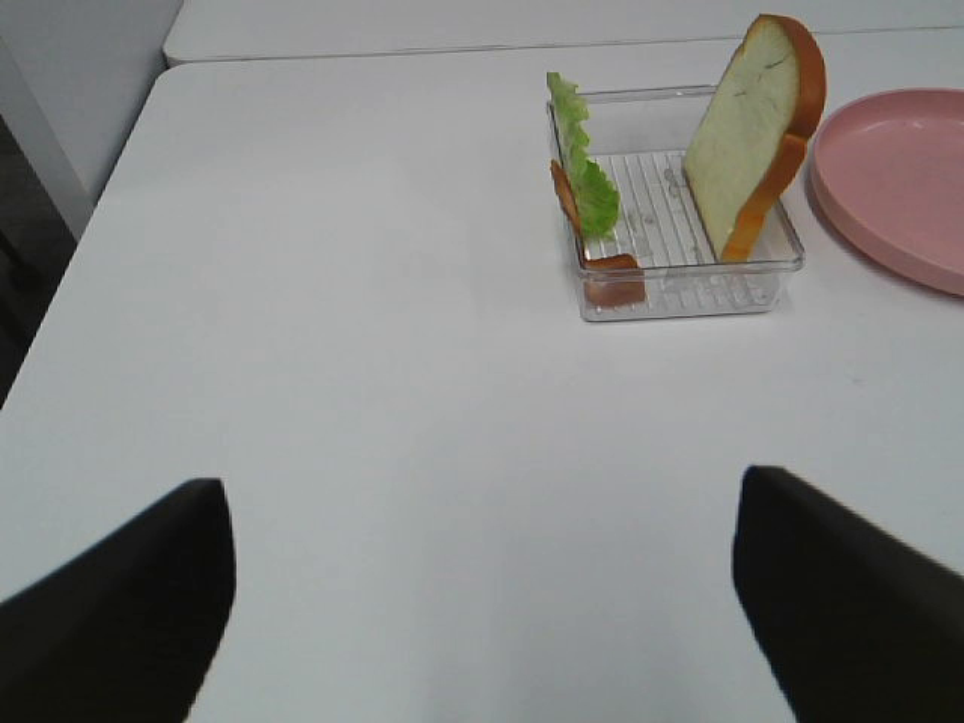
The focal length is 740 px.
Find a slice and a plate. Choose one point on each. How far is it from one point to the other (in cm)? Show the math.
Slice: pixel (747, 146), depth ≈ 46.5 cm
Plate: pixel (889, 154), depth ≈ 56.5 cm
Offset across the image ≈ 14.3 cm
Depth offset = 56.5 - 46.5 = 10.0 cm
Total distance = √(offset across the image² + depth offset²) = √(14.3² + 10.0²) = 17.4 cm
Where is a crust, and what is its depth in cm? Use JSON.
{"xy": [811, 97], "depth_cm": 41.6}
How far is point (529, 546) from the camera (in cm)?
37.4
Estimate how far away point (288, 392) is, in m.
0.440
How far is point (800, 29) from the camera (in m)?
0.433
